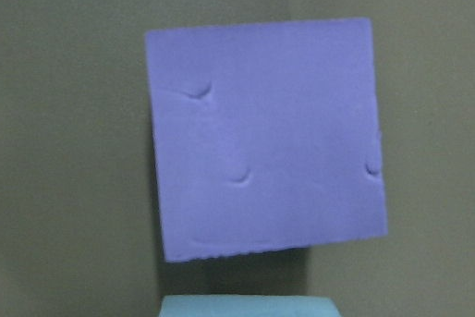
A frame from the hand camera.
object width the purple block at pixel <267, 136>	6 cm
